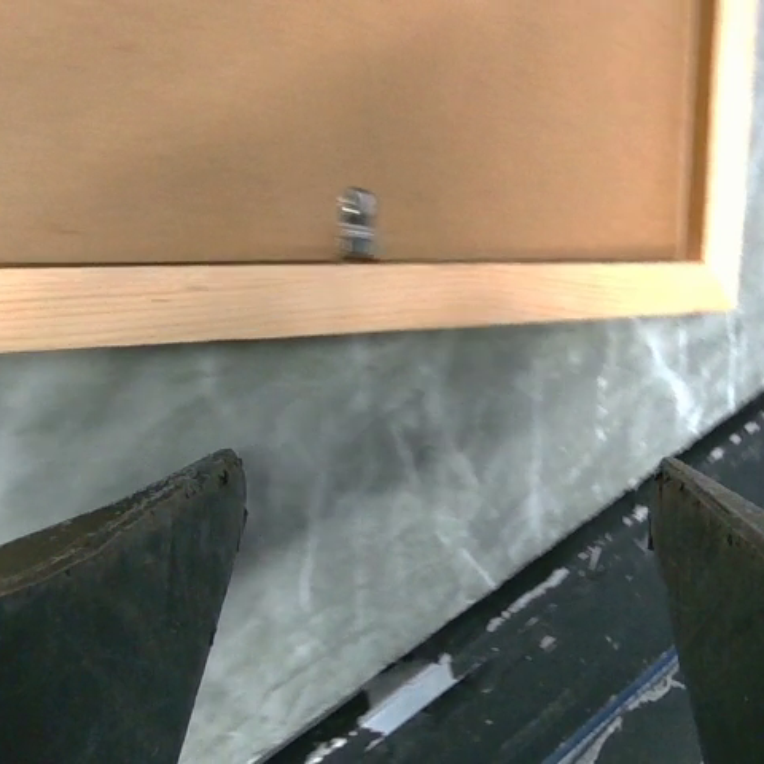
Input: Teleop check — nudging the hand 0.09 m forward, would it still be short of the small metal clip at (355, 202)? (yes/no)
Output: no
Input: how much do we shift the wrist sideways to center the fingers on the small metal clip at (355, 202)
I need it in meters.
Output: 0.021 m to the left
